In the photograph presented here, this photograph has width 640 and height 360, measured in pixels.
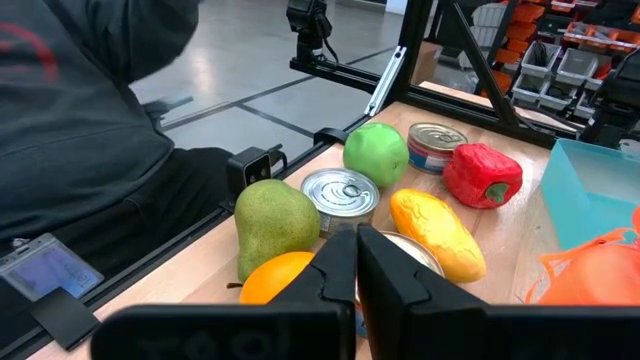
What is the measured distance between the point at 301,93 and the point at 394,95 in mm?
2023

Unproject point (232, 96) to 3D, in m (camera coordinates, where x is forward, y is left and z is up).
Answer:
(2.397, 0.653, 0.629)

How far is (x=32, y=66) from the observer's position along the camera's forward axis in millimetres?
470

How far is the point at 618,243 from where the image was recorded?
0.557ft

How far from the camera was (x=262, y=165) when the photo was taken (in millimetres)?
368

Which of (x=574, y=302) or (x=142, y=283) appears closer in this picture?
(x=574, y=302)

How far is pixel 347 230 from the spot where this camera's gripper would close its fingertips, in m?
0.01

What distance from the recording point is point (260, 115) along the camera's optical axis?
2.20 m

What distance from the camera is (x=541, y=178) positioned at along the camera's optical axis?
482 millimetres

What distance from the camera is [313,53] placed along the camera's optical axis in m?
0.75

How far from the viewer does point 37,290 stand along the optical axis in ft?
1.43

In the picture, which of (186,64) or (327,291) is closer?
(327,291)

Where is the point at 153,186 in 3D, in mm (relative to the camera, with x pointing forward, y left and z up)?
(579, 300, -9)

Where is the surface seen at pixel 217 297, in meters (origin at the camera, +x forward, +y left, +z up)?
(0.272, 0.087, -0.098)

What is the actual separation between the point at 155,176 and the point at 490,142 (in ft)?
1.97

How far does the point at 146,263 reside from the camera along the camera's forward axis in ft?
0.97

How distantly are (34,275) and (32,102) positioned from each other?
243 mm

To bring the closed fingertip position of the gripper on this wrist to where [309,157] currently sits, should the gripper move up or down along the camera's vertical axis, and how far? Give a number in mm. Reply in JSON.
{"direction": "up", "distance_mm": 53}

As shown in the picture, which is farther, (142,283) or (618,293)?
(142,283)

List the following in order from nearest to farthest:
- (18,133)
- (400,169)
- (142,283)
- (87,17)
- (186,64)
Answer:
(142,283)
(400,169)
(18,133)
(87,17)
(186,64)

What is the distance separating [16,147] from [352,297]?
57.0 cm

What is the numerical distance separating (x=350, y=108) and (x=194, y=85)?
121.7 centimetres

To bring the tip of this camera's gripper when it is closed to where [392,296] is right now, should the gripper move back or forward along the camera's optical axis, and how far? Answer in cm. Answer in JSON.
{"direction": "back", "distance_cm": 4.4}

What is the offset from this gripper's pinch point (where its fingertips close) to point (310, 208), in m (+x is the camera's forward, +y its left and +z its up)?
(0.175, 0.020, -0.005)

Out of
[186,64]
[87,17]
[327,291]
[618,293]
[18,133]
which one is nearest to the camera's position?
[327,291]

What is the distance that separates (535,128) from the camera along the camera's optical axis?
573mm

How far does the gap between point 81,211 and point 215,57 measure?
2953 mm
